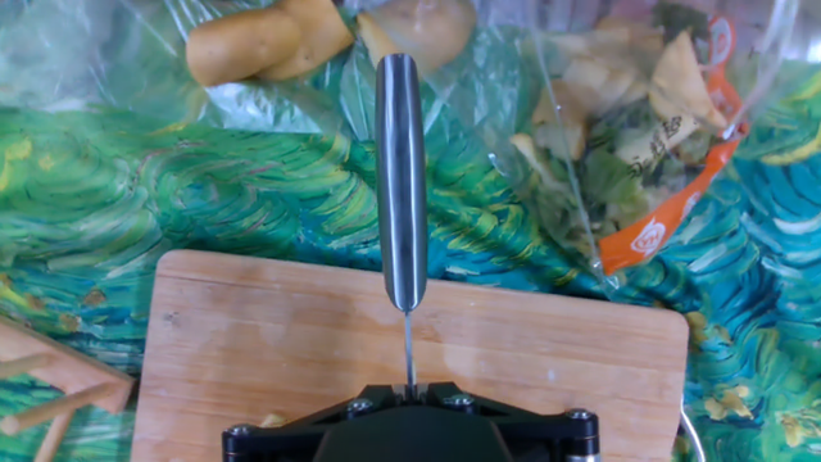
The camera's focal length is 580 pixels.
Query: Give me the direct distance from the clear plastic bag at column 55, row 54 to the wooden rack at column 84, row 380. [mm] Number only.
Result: 204
